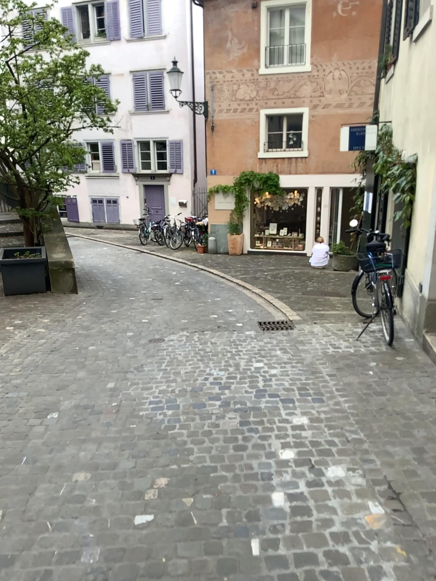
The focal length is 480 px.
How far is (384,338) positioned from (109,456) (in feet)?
10.5

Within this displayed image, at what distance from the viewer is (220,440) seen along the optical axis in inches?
118

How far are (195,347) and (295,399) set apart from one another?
1.53m

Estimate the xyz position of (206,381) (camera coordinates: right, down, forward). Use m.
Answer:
(-0.09, 0.80, 3.97)

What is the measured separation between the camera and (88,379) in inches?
160

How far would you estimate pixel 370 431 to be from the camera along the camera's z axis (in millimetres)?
3031

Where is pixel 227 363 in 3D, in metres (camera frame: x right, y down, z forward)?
(0.09, 0.72, 4.38)

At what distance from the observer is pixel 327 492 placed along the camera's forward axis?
2420 mm

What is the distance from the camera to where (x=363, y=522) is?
7.20 ft

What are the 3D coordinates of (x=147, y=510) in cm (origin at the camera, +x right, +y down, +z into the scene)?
(-34, 111, 234)

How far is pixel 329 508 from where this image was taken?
2301 millimetres

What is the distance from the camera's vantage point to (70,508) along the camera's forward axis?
238cm

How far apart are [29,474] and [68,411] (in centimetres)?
81

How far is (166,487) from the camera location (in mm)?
2523

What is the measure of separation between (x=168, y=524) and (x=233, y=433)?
3.03 feet

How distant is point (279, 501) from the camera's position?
7.76ft
